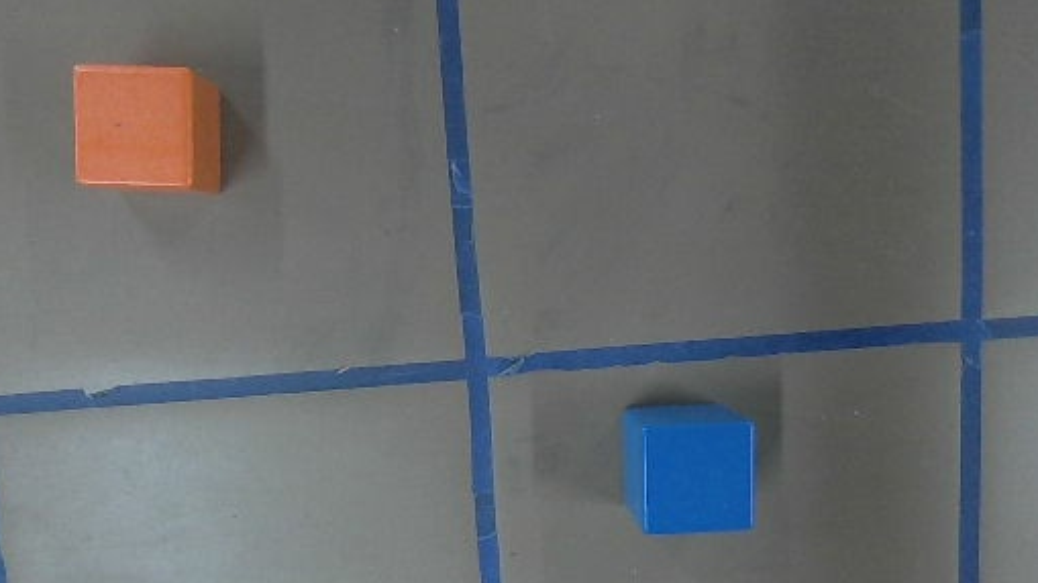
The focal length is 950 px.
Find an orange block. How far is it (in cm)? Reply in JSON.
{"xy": [145, 119], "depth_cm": 39.3}
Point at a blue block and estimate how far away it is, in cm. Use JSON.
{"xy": [688, 455], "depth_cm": 41.3}
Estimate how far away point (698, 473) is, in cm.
41.3
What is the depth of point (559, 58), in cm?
43.6
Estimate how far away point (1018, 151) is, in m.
0.440
